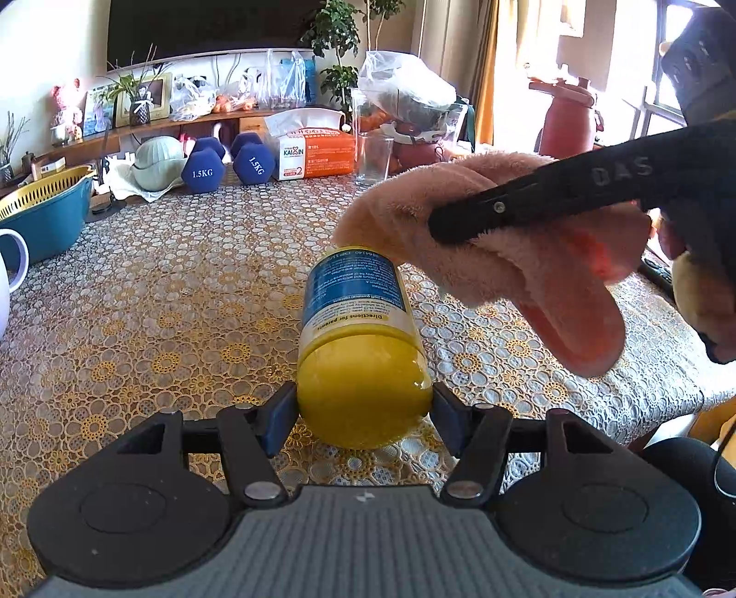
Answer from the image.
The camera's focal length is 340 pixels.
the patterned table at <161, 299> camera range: 242 mm
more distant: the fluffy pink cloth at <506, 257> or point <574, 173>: The fluffy pink cloth at <506, 257>
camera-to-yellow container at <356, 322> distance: 134 mm
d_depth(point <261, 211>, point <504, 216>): 251 mm
